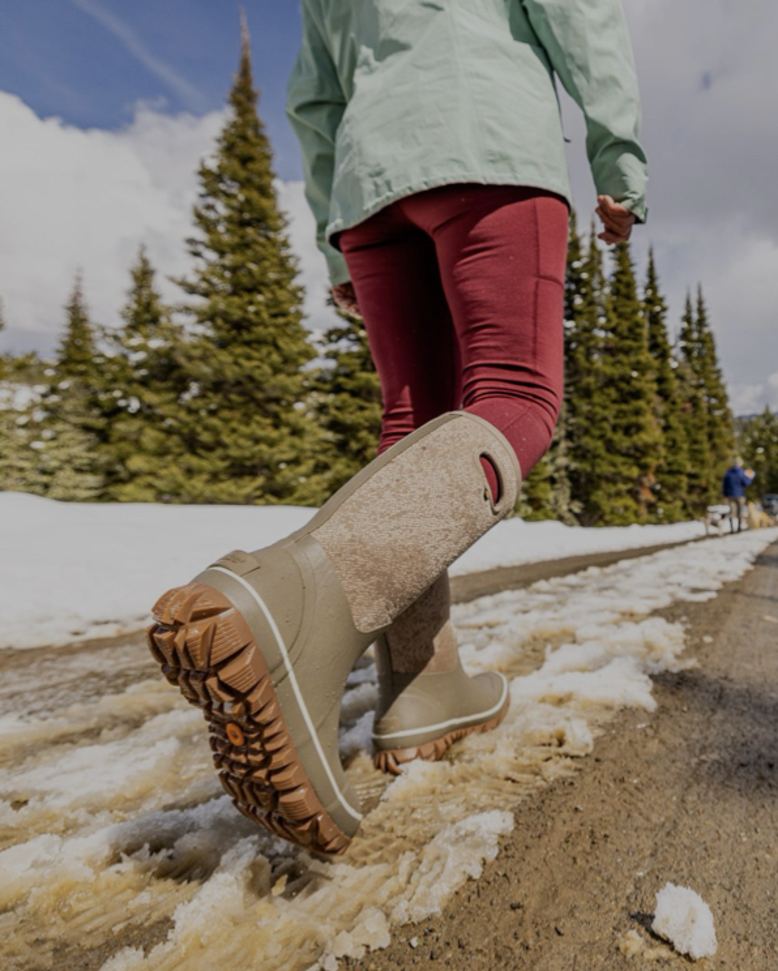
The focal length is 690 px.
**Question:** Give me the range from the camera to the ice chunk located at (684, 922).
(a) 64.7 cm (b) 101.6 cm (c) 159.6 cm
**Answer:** (a)

